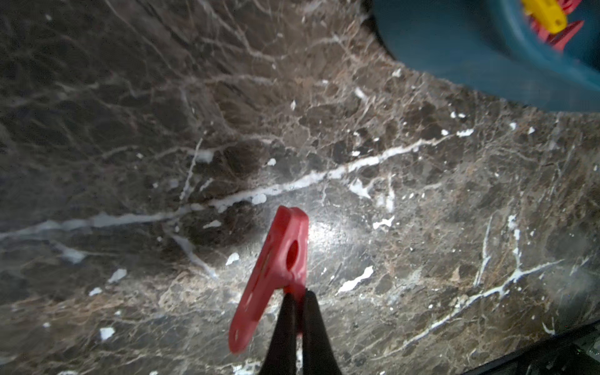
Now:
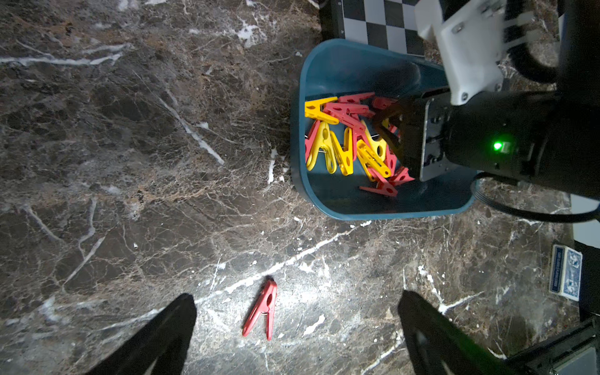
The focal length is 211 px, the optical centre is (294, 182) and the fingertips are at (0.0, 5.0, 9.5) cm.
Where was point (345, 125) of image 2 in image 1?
out of view
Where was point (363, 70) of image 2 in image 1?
out of view
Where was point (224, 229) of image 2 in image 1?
[213, 76]
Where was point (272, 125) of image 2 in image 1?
out of view
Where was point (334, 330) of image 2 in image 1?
[382, 289]
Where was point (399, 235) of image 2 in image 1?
[502, 163]
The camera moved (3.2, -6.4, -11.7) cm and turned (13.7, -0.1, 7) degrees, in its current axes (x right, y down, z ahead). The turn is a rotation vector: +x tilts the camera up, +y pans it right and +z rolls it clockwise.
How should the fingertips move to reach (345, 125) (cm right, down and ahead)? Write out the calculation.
Match in image 1: out of view, so can't triangulate
Depth ≈ 27.8 cm
Right of the camera ≈ 6.7 cm
Down from the camera ≈ -7.0 cm
Offset = (right, down, depth) − fingertips = (6.7, -7.0, 27.8) − (0.0, 5.0, 9.5) = (6.7, -12.0, 18.3) cm
Would closing now pinch that exact spot? no
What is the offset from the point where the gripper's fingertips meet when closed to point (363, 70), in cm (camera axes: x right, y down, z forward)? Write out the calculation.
Match in image 1: out of view, so can't triangulate
Depth ≈ 24.7 cm
Right of the camera ≈ 8.1 cm
Down from the camera ≈ -12.3 cm
Offset = (right, down, depth) − fingertips = (8.1, -12.3, 24.7) − (0.0, 5.0, 9.5) = (8.1, -17.3, 15.2) cm
Would closing now pinch that exact spot? no
